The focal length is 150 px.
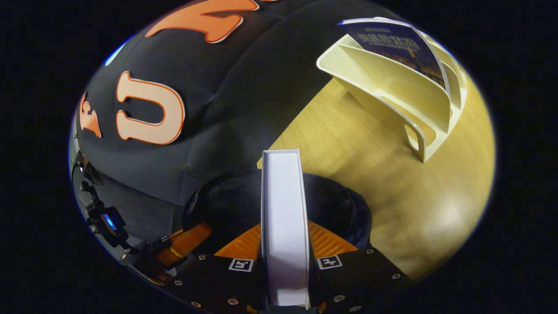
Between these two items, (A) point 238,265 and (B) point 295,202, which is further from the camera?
(B) point 295,202

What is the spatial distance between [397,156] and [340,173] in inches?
6.12

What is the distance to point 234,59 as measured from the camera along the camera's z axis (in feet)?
0.904

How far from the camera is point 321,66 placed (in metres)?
0.212

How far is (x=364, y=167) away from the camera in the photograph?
293 mm

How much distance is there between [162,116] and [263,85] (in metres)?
0.327

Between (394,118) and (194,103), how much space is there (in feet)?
1.515

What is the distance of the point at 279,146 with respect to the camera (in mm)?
582

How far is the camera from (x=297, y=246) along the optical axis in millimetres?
94

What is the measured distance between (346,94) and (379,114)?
20.5 centimetres

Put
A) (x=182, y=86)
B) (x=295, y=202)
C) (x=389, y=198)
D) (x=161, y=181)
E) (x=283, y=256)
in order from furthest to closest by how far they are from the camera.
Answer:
(x=161, y=181) → (x=182, y=86) → (x=389, y=198) → (x=295, y=202) → (x=283, y=256)

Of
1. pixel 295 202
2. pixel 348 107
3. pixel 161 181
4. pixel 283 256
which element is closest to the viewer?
pixel 283 256

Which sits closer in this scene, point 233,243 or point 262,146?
point 233,243

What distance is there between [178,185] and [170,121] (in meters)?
0.315

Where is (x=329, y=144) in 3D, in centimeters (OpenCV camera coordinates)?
(14.4, -4.1, 39.6)

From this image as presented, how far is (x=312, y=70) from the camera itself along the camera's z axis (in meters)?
0.384

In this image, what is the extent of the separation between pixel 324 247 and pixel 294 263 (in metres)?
0.028

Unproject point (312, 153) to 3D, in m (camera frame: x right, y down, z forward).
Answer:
(0.105, -0.014, 0.437)

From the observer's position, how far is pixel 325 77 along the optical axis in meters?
0.426

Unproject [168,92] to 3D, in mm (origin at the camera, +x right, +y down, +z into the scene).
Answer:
(-294, -197, 262)

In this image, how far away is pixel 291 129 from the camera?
0.552 m

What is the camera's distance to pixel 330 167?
0.372 m

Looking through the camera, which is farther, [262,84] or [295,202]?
[262,84]
